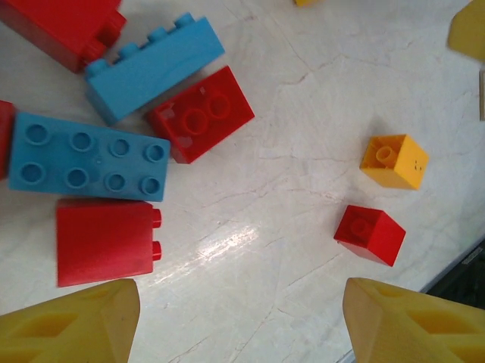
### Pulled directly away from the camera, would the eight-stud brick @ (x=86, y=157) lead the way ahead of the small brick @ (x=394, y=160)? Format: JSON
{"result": "no"}

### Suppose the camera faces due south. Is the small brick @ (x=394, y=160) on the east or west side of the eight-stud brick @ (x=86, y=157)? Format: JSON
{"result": "west"}

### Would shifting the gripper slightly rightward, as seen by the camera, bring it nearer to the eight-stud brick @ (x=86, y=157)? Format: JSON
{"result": "no"}

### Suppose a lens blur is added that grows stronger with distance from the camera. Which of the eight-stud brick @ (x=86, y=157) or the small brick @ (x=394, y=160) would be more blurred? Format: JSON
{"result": "the small brick"}

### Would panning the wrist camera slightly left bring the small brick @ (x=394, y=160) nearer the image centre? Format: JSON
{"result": "no"}

